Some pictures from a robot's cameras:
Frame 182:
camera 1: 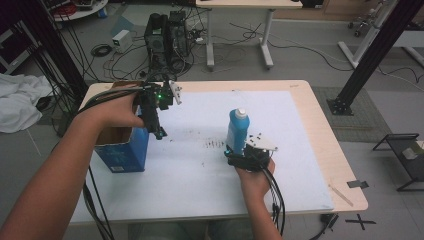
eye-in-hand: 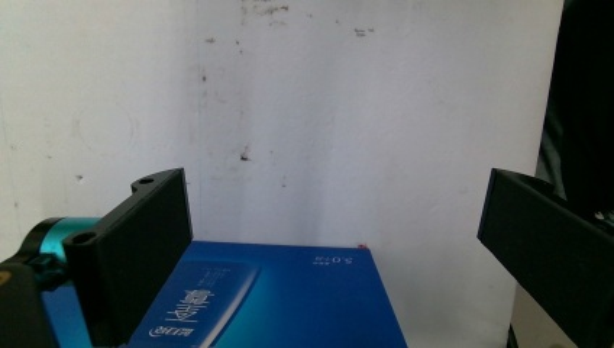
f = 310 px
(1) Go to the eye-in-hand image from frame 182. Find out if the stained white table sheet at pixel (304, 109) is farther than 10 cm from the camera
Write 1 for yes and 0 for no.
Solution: 1
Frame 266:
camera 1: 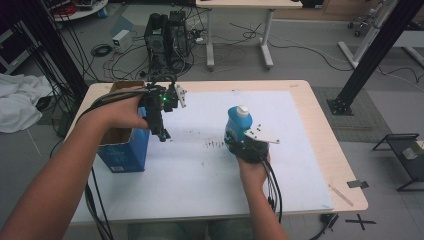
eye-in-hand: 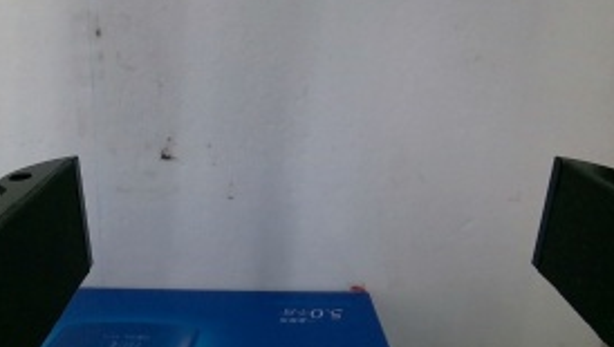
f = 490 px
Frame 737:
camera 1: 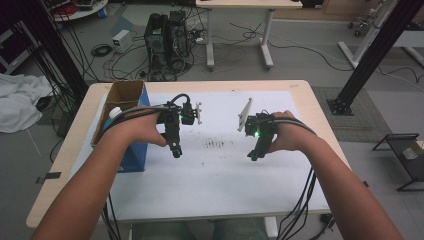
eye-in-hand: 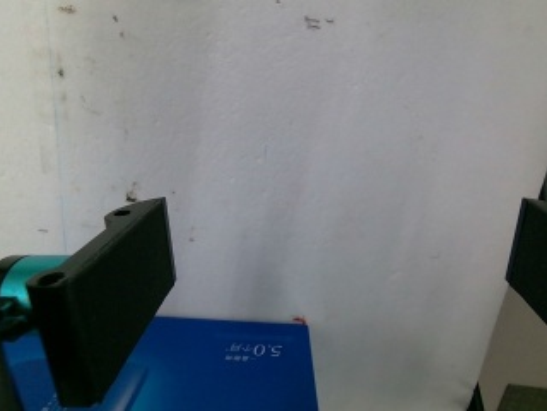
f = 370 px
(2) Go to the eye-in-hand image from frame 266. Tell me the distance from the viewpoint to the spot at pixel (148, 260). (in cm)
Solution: 28.0 cm
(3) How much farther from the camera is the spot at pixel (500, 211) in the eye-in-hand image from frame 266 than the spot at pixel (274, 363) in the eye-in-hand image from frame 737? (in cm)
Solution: 6.8 cm
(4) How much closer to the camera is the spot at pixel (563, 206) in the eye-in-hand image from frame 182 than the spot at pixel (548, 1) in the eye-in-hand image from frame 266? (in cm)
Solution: 19.1 cm
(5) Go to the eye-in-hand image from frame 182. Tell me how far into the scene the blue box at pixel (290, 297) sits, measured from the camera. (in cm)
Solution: 20.3 cm
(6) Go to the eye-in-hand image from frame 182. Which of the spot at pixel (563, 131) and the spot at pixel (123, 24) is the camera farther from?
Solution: The spot at pixel (563, 131)
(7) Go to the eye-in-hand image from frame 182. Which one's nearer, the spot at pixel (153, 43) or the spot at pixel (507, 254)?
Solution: The spot at pixel (507, 254)
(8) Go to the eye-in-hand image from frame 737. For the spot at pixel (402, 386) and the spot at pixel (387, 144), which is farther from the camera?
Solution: The spot at pixel (402, 386)
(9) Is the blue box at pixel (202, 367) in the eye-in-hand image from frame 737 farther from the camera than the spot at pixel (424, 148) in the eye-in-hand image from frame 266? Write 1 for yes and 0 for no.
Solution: 0
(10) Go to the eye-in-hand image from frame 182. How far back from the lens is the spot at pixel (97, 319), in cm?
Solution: 6.4 cm
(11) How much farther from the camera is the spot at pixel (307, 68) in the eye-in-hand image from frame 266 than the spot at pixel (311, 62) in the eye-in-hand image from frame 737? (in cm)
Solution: 5.9 cm
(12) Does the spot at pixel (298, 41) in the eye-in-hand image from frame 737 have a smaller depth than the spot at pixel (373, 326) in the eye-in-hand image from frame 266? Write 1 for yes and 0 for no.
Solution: 1
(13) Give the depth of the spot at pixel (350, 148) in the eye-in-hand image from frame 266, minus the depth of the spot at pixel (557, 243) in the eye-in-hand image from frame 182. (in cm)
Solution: 20.0 cm
